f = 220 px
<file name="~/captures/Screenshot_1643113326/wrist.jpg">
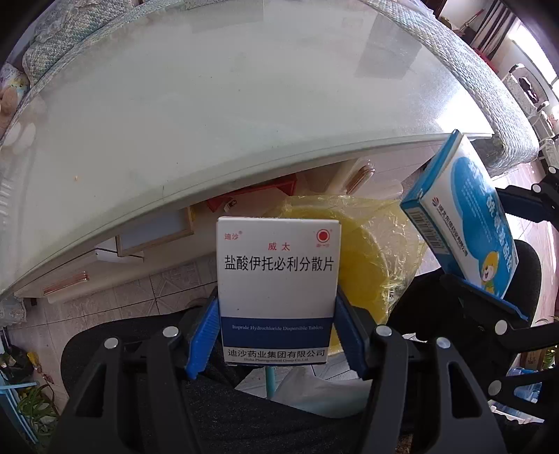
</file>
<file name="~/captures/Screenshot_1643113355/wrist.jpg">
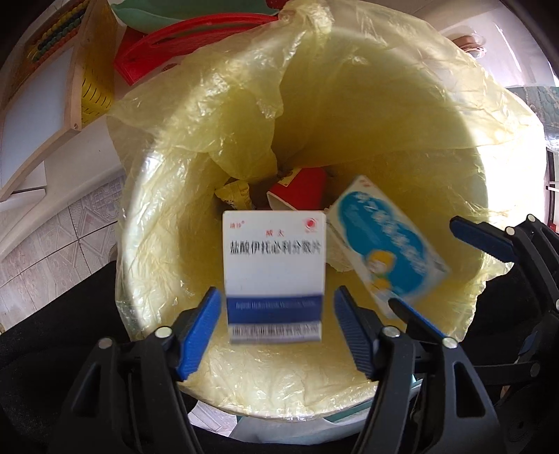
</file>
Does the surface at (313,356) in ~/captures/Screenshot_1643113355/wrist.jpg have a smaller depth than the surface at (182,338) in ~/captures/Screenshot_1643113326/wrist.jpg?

no

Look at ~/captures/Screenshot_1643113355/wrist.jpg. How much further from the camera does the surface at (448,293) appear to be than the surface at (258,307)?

about 3.1 centimetres

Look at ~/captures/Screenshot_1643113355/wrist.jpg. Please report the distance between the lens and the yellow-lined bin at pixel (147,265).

about 7.9 centimetres

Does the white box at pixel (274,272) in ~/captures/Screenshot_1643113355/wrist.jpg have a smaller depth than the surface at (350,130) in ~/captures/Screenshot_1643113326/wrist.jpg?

yes

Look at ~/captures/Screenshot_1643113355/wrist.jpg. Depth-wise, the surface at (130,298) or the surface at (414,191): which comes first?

the surface at (130,298)

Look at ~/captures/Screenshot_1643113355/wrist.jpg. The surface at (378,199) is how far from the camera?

about 12.8 centimetres

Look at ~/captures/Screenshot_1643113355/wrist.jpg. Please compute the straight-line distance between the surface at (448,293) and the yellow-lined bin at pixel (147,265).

about 20.6 centimetres

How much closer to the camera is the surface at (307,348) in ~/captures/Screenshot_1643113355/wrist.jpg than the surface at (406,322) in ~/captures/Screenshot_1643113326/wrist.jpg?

21.5 centimetres

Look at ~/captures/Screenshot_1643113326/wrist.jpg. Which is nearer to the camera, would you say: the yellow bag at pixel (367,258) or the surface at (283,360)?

the surface at (283,360)

